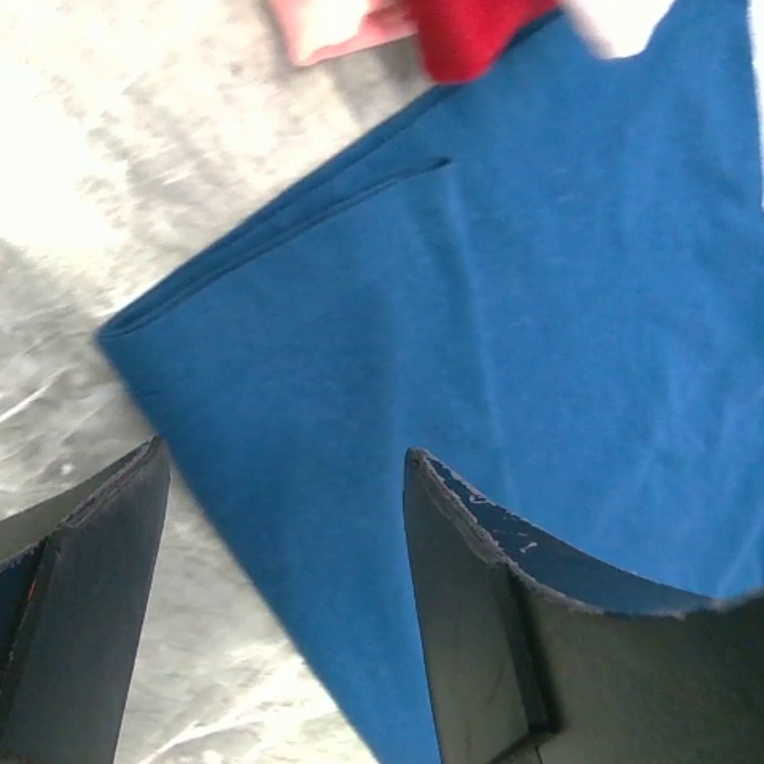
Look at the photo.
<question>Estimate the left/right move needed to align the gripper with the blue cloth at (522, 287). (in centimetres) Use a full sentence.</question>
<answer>The lateral shift required before the jaws line up with the blue cloth at (522, 287) is 8.8 centimetres right.</answer>
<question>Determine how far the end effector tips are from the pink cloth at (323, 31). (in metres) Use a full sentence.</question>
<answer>Right now, the pink cloth at (323, 31) is 0.112 metres from the gripper tips.</answer>
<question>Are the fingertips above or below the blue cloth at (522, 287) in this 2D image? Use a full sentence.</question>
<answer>The fingertips appear below the blue cloth at (522, 287) in the 2D image.</answer>
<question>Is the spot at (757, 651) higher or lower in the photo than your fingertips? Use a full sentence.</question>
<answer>In the photo, the spot at (757, 651) appears lower than the fingertips.</answer>
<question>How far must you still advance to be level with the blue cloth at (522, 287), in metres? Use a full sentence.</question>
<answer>The along-axis distance from the fingertips to the blue cloth at (522, 287) works out to 0.106 metres.</answer>
